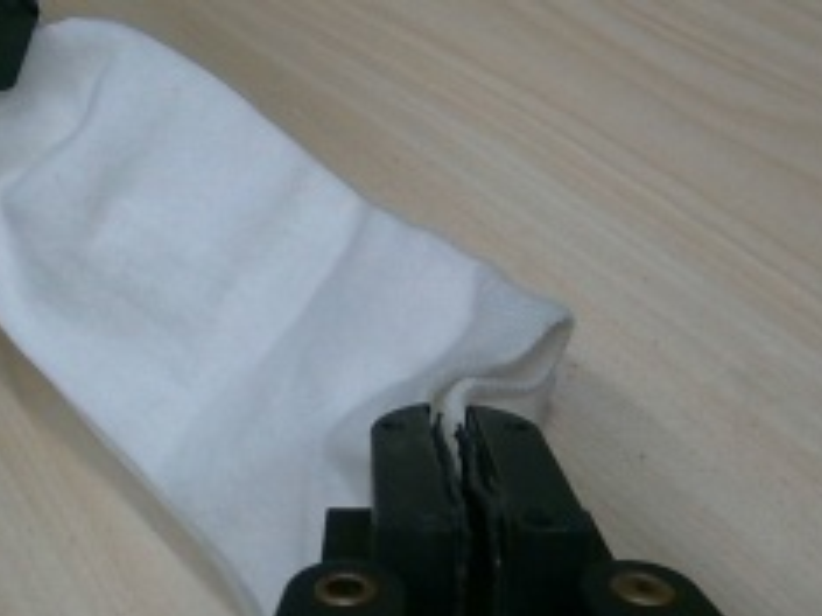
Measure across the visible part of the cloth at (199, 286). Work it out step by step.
True size ≈ 7.7 cm
Edge pixels: (71, 401), (327, 173)
Apparent size = √((327 − 71)² + (401 − 173)²) = 343 px
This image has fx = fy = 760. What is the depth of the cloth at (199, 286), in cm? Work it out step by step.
Distance from the camera = focal length × true size ÷ apparent size = 760 × 7.7 ÷ 343 = 17.1 cm
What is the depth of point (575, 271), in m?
0.196
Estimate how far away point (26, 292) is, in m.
0.167
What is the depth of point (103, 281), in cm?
16.7
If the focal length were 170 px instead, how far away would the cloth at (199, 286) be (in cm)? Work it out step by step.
Distance from the camera = focal length × true size ÷ apparent size = 170 × 7.7 ÷ 343 = 3.8 cm
